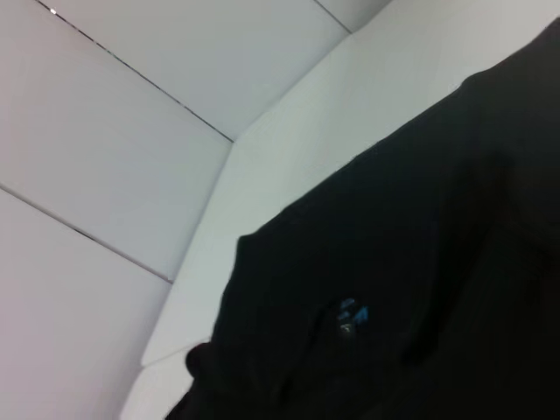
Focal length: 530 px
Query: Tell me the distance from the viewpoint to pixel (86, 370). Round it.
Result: Close to 86 centimeters.
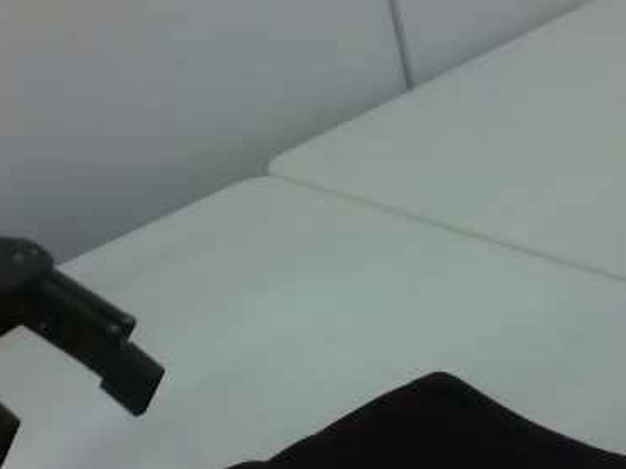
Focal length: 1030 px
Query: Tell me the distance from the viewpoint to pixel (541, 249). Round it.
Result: Close to 59 centimeters.
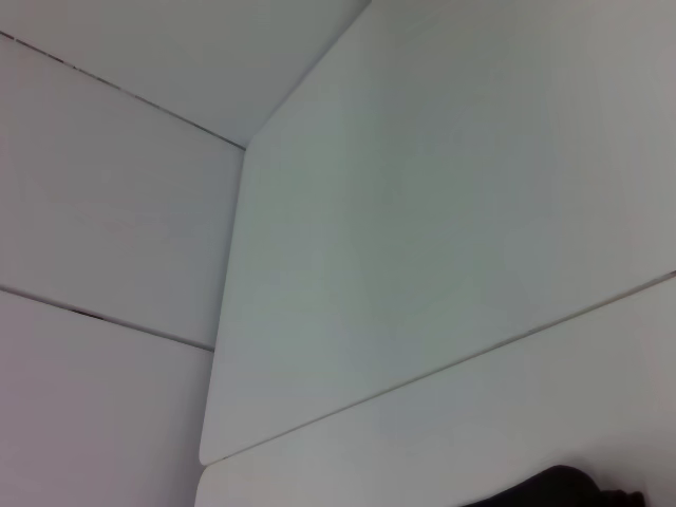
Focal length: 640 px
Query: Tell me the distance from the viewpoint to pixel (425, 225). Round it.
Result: Close to 62 centimeters.
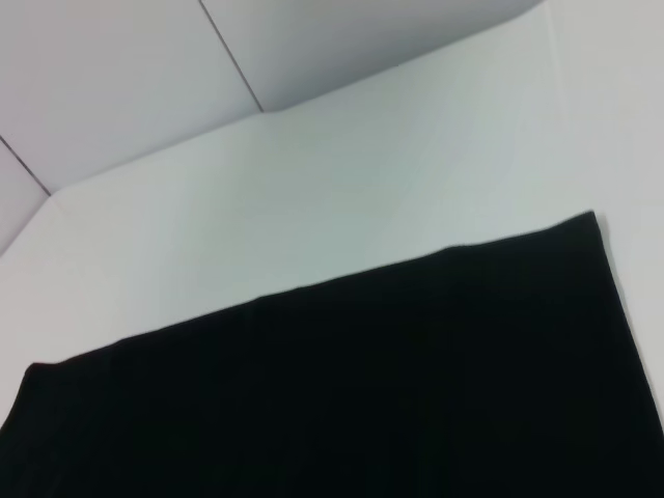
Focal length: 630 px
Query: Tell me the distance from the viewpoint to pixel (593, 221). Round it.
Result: Close to 43 centimeters.
